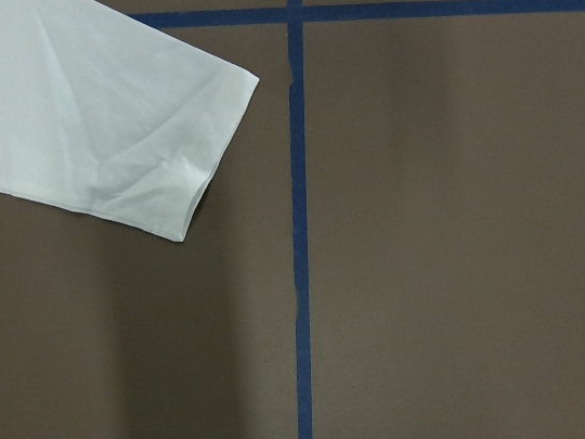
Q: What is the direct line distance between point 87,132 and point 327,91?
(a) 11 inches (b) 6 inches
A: b
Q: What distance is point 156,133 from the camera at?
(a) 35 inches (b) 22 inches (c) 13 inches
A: c
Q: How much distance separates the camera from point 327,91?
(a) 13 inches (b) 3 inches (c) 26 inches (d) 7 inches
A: a
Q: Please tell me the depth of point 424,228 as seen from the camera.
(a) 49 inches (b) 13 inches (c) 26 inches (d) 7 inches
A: b
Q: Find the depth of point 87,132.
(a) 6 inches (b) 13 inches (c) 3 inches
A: b
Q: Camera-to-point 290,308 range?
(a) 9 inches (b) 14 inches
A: b
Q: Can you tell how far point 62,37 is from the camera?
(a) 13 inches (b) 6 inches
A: a
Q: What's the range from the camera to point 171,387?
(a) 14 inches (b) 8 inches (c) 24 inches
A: a
